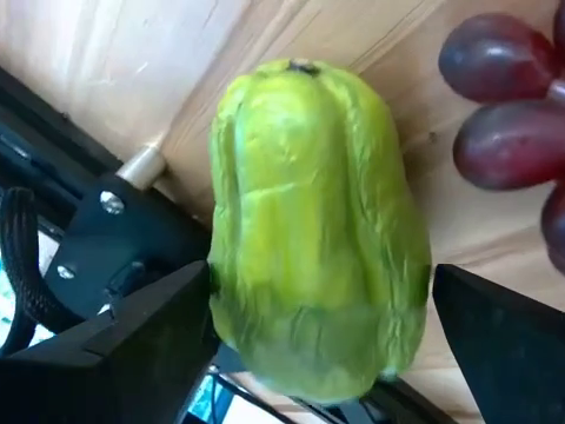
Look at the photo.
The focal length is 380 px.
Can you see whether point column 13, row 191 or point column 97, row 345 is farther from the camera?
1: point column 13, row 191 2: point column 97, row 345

1

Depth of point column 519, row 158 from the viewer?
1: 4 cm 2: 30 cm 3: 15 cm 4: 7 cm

4

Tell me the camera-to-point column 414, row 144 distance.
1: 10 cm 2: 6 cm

1

